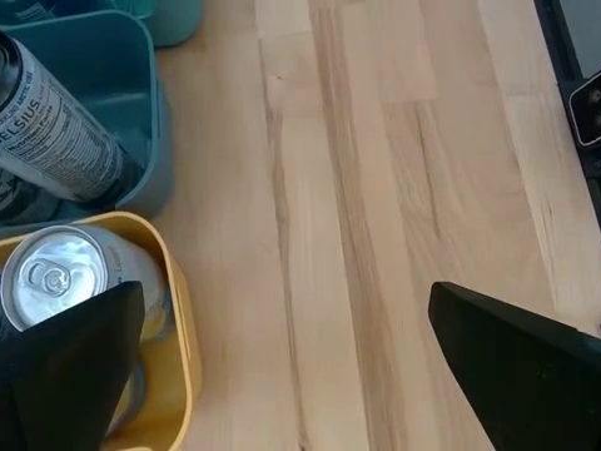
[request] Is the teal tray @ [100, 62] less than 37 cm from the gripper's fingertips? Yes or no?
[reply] Yes
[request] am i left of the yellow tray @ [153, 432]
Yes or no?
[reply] No
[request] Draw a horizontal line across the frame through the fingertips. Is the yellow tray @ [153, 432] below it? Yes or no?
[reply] Yes
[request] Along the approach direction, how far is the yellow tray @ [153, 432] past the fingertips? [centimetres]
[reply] Around 11.7 cm
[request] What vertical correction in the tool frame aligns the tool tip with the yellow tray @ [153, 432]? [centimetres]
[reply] Down: 17.2 cm
